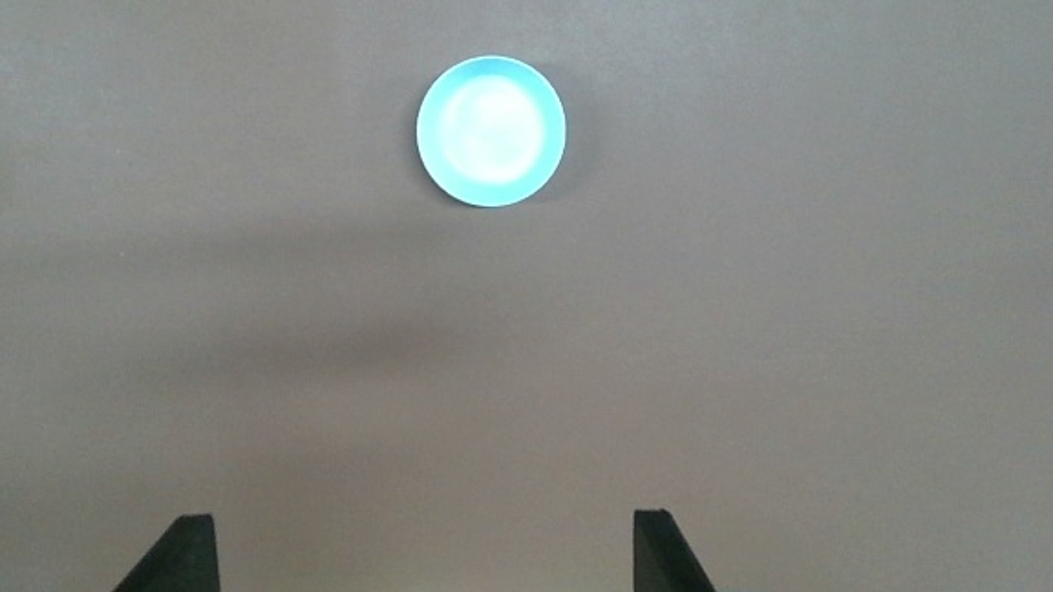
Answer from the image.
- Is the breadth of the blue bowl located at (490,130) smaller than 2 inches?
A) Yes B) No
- B)
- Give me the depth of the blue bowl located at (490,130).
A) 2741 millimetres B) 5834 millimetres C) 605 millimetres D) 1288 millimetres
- C)
